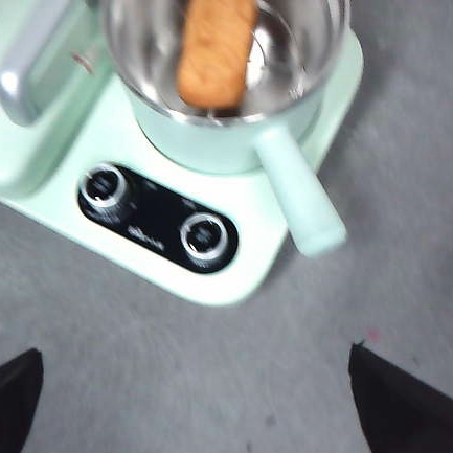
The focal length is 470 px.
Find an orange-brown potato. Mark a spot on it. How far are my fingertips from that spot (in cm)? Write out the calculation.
Where the fingertips would meet: at (199, 362), depth ≈ 12.3 cm
Orange-brown potato: at (217, 49), depth ≈ 29.7 cm
Ahead = object depth - fingertip depth = 29.7 - 12.3 = 17.4 cm
Right of the fingertips ≈ 1.2 cm
Down from the fingertips ≈ -15.5 cm
Straight-line distance = √(ahead² + right² + down²) = √(17.4² + 1.2² + (-15.5)²) = 23.3 cm
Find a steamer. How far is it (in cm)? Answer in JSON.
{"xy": [213, 144], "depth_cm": 31.1}
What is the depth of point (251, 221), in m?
0.357
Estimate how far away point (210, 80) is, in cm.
30.0
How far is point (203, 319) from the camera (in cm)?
39.7
